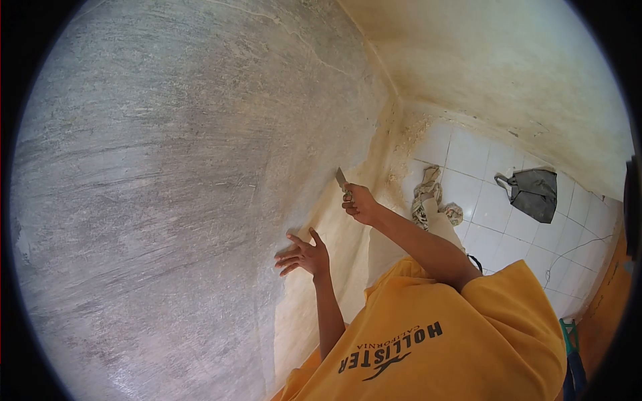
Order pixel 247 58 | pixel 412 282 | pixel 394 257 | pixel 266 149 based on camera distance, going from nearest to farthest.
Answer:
pixel 247 58 < pixel 266 149 < pixel 412 282 < pixel 394 257

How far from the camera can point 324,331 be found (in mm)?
471

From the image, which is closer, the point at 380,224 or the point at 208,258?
the point at 208,258

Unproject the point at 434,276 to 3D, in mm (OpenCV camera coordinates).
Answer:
(224, 140, 364)

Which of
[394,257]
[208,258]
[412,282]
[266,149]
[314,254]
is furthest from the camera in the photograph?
[394,257]

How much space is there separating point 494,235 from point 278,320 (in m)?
1.461

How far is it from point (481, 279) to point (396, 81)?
911 millimetres

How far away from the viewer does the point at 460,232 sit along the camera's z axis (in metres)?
1.221

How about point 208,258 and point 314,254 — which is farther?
point 314,254

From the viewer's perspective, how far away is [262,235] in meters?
0.411

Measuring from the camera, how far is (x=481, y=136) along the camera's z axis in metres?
1.026

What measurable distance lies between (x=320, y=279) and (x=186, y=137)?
0.475 meters

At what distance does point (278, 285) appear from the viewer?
0.549 meters

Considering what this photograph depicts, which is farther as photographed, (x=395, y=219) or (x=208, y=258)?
(x=395, y=219)

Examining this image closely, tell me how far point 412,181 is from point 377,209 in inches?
38.52

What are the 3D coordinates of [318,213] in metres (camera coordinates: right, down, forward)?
(-0.022, 0.017, 0.624)

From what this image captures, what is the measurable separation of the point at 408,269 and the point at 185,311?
516 millimetres

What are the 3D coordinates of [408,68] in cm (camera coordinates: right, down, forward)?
(32.7, -55.5, 62.8)

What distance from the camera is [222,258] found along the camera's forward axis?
32.4 cm

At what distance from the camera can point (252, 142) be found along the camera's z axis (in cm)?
30.4

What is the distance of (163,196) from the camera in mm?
194

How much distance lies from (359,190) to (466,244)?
1.200 metres

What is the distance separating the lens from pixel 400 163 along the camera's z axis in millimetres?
1341
